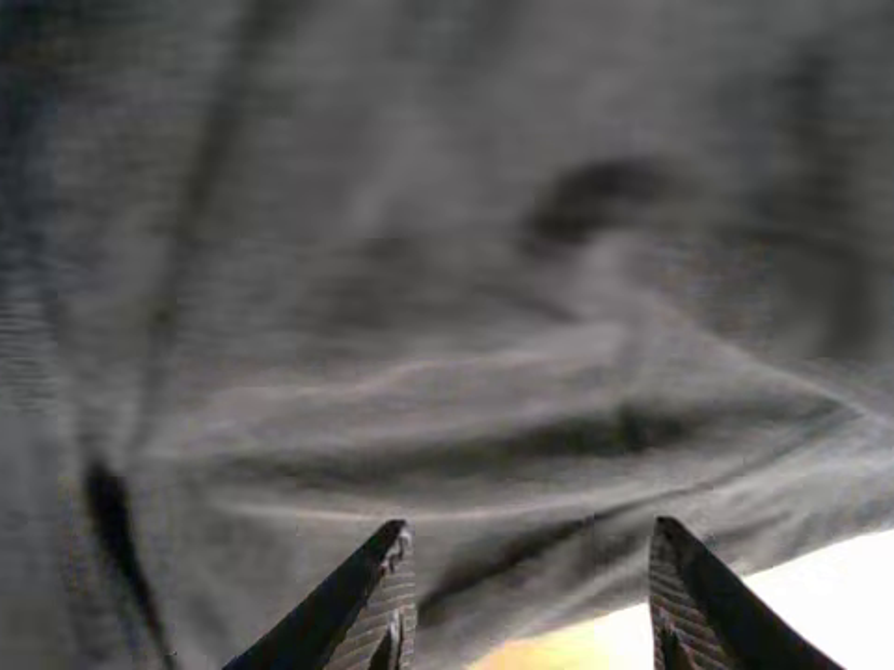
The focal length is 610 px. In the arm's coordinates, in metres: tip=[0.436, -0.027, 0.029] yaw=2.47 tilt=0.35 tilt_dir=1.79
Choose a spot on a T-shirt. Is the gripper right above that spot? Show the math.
T-shirt: pixel (520, 272)
Going straight down, the gripper lands at: (476, 369)
Offset right in the picture ≈ 0.010 m
Offset up in the picture ≈ 0.023 m
Picture right, in the arm's axes = (cos(yaw), sin(yaw)) = (cos(2.47), sin(2.47)) = (-0.783, 0.622)
Picture up, in the arm's axes = (-sin(yaw), cos(yaw)) = (-0.622, -0.783)
Move = offset right × picture right + offset up × picture up = 0.010 × (-0.783, 0.622) + 0.023 × (-0.622, -0.783) = (-0.022, -0.012) m
Target = tip + move = (0.436, -0.027) + (-0.022, -0.012) = (0.414, -0.039) m
Distance to move = √((-0.022)² + (-0.012)²) = 0.025 m
Lined up (within 0.02 m)? 0.025 ≥ 0.02, so no
